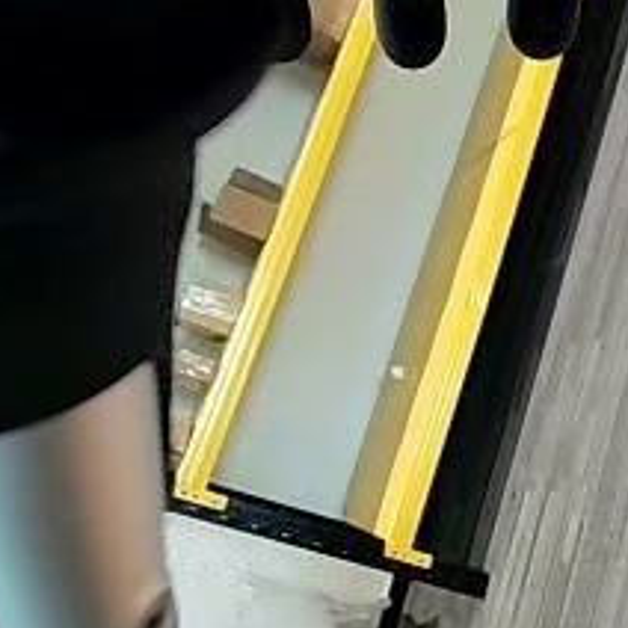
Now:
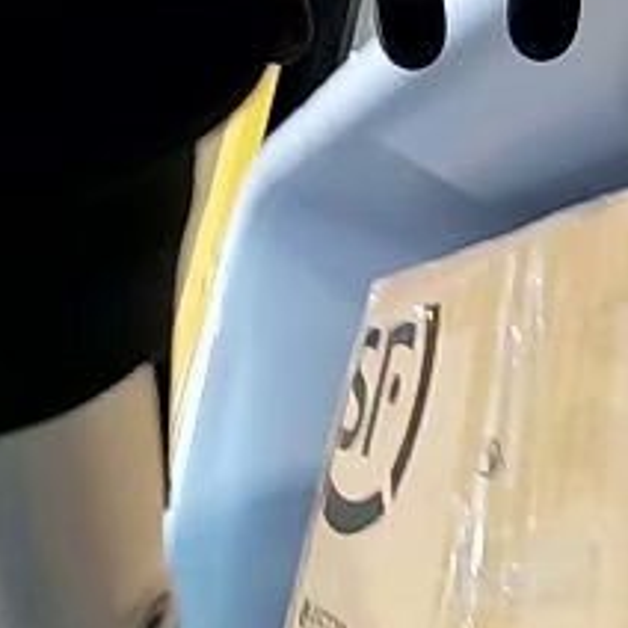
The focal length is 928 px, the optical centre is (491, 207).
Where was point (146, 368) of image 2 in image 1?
on the gripper
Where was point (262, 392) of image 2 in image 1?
out of view
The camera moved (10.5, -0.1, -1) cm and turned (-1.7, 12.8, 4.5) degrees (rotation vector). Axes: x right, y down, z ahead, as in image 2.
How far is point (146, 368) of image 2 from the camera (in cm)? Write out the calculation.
Match in image 1: it moves with the camera, so can't triangulate
Depth by eye ≈ 8.4 cm
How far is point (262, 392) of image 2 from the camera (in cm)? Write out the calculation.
Match in image 1: out of view, so can't triangulate
Depth by eye ≈ 36.5 cm
